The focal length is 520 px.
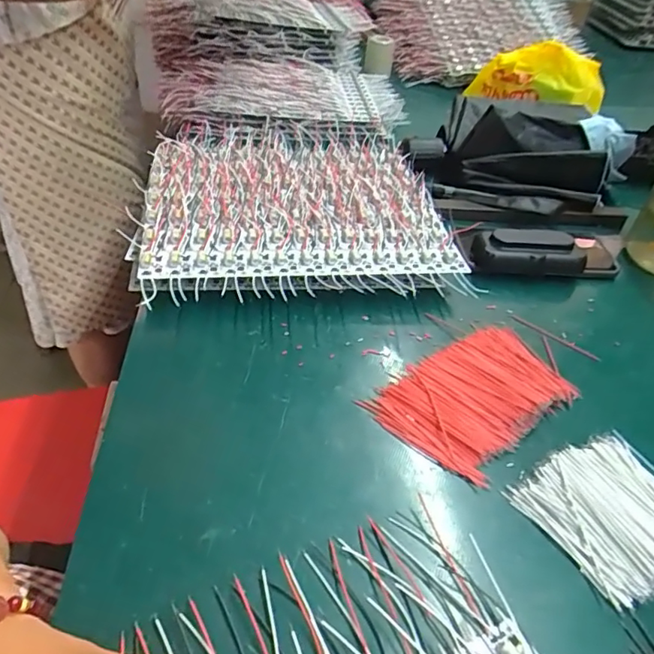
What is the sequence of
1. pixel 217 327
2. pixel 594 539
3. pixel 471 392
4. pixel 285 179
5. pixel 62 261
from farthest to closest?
pixel 62 261, pixel 285 179, pixel 217 327, pixel 471 392, pixel 594 539

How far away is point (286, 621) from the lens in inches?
10.76

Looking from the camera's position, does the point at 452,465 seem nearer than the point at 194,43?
Yes

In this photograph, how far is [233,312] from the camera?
0.446 meters

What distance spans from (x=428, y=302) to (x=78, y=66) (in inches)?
21.11

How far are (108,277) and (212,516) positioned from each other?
0.623m

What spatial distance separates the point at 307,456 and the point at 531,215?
391mm

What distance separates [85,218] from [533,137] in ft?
2.011

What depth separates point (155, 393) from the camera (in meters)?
0.376

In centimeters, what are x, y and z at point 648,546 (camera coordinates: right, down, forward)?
(18.9, 12.9, 30.7)

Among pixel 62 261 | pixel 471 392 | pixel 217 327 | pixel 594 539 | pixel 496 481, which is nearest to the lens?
pixel 594 539

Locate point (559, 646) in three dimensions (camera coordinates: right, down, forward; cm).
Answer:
(12.3, 16.9, 27.7)

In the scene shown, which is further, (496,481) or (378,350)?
(378,350)

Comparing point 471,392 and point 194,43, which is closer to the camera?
point 471,392

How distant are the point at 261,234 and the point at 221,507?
0.257 metres

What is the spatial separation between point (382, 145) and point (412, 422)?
0.404 metres

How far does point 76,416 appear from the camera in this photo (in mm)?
788

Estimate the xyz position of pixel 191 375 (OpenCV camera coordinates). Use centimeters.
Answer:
(-10.1, 3.6, 39.3)

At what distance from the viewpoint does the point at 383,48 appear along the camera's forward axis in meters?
0.901

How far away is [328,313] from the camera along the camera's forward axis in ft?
1.500

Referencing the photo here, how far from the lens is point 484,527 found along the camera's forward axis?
0.323 m

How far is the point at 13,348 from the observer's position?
1.274 metres

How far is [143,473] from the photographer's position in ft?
1.064
